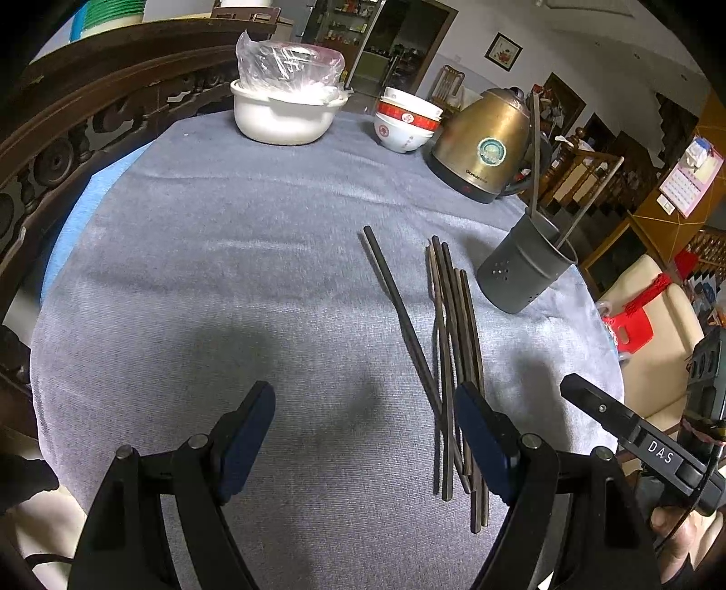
distance camera to the surface at [197, 315]: 6.8 in
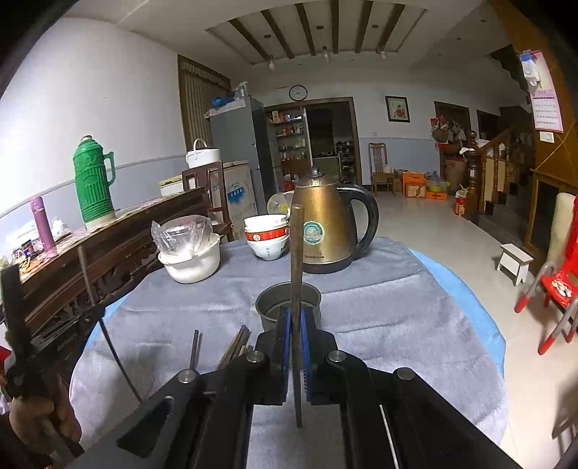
distance camera to the surface at [237, 128]: 100.5 in
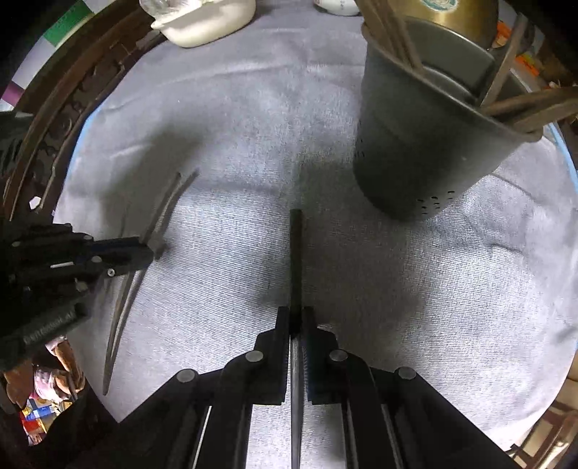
distance camera to the surface at [188, 128]: 6.7 in
